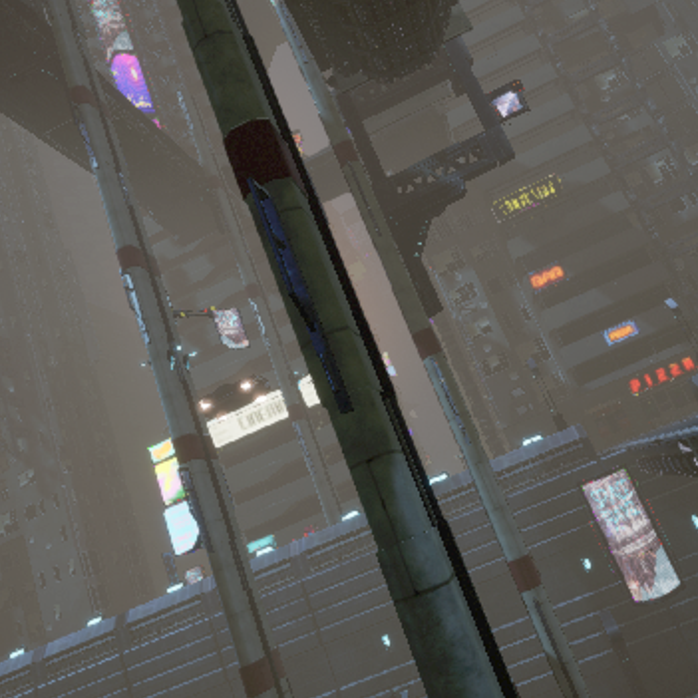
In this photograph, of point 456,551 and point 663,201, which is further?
point 663,201

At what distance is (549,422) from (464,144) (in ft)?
86.7

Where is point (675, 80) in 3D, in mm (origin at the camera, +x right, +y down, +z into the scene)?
(26118, -21454, 48646)

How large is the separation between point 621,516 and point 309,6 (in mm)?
28145

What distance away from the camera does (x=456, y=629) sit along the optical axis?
780 cm

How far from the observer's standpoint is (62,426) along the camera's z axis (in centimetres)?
6250

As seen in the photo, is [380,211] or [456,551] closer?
[456,551]

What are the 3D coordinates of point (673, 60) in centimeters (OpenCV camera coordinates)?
(2607, -2314, 4883)

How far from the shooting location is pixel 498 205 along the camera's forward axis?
47330mm

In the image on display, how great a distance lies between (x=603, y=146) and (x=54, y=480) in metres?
54.4

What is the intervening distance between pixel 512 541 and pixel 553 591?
44.3 feet

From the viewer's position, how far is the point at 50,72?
33.2m

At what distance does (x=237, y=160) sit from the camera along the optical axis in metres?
9.80

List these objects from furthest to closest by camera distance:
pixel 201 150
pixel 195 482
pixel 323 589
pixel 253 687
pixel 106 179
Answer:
pixel 201 150 → pixel 323 589 → pixel 106 179 → pixel 195 482 → pixel 253 687

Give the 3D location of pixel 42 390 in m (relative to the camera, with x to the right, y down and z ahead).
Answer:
(-28.25, 3.79, 61.42)

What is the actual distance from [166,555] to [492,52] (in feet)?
160

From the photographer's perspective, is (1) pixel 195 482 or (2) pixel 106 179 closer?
(1) pixel 195 482

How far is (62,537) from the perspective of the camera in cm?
5789

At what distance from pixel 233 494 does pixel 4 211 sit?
1590 inches

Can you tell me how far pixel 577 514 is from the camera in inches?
1317

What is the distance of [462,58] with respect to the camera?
27542 millimetres

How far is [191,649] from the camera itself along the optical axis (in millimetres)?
37980

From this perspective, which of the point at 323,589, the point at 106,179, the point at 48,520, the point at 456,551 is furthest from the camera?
the point at 48,520
